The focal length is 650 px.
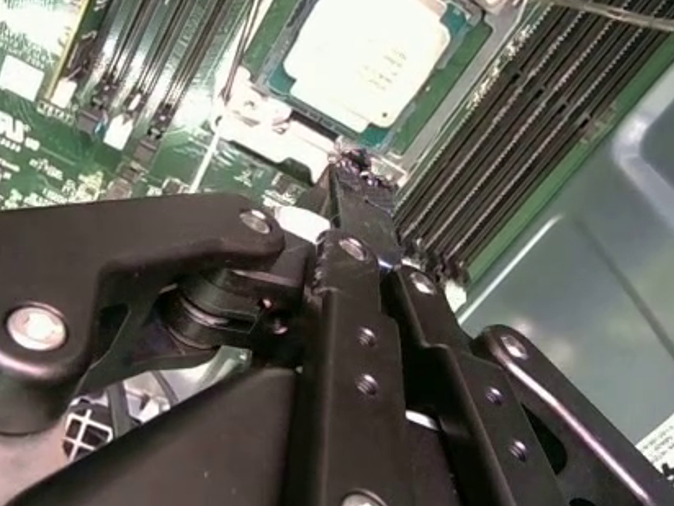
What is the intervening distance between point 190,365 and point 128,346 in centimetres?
1.3

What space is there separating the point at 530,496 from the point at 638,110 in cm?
18.6

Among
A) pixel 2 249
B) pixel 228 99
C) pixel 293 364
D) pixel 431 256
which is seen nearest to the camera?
pixel 2 249

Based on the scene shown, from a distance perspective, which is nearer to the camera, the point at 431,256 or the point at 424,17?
the point at 424,17

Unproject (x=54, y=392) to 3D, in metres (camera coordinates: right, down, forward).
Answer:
(-0.029, 0.015, 0.066)

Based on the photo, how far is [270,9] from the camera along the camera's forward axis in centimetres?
20.2

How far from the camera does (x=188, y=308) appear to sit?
10.8 cm

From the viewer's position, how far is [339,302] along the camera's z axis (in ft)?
0.33

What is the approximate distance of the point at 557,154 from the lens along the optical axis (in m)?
0.23

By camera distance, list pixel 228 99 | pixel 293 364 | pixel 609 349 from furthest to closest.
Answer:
pixel 228 99
pixel 609 349
pixel 293 364

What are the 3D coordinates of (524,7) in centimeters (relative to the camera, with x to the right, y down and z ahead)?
(5.9, -7.8, 20.6)

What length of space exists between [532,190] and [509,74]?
0.149 feet

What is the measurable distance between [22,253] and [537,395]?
3.35 inches

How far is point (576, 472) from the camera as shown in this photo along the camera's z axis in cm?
10.6

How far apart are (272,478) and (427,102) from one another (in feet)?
0.57

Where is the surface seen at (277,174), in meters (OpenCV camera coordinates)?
(-0.022, -0.029, 0.236)

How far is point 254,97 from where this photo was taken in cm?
21.3

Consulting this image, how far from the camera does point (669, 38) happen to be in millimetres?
214

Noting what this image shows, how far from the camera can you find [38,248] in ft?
0.26

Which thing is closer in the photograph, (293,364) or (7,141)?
(293,364)

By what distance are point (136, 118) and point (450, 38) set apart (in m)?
0.10

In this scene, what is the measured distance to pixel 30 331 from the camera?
2.62 inches

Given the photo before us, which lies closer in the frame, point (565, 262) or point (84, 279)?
point (84, 279)
